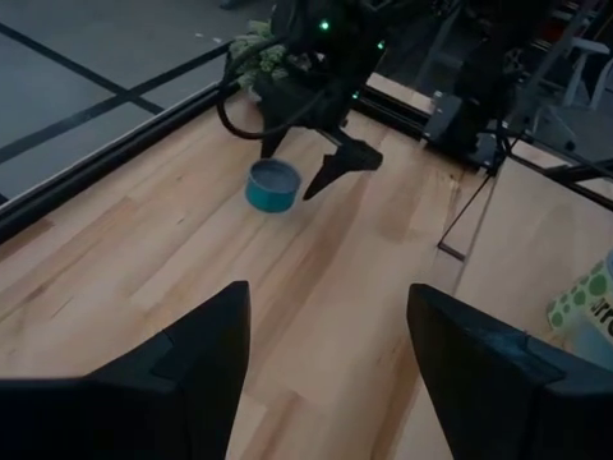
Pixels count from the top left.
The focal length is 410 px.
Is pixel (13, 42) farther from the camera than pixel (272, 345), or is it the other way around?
pixel (13, 42)
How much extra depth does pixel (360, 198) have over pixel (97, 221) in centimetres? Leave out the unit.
14.8
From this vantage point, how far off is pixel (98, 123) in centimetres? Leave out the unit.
196.6
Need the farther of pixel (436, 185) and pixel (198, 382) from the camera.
pixel (436, 185)
